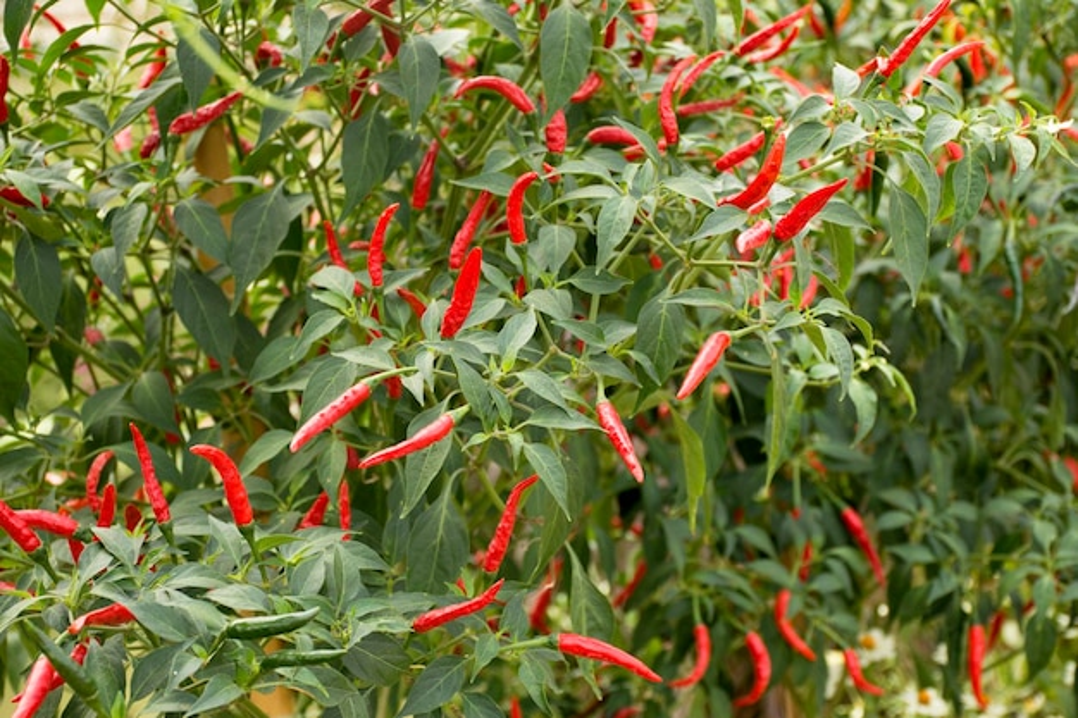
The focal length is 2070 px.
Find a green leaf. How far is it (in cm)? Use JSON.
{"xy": [257, 238], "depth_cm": 102.2}
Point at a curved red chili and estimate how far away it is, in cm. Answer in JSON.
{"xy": [415, 439], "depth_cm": 86.3}
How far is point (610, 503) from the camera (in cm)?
134.7
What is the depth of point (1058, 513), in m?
1.350
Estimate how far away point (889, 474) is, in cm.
135.5
